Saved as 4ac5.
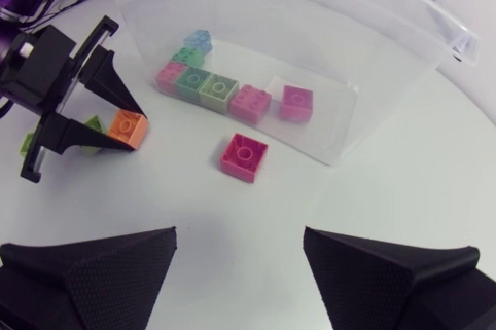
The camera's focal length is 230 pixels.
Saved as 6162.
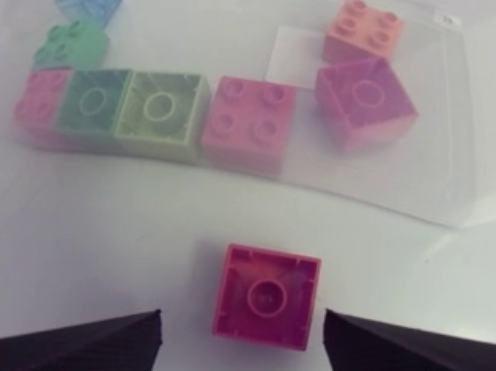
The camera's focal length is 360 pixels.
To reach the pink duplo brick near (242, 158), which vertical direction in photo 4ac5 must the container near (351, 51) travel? down
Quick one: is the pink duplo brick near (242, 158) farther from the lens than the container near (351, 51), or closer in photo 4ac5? farther
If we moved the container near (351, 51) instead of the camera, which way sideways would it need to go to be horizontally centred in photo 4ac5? left
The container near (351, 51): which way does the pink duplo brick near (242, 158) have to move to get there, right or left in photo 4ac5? right
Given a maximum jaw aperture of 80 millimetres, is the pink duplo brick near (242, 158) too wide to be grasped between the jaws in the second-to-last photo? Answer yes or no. No
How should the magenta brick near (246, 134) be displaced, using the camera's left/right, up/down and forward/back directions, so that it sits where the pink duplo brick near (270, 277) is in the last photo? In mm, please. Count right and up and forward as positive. [8, -52, -12]
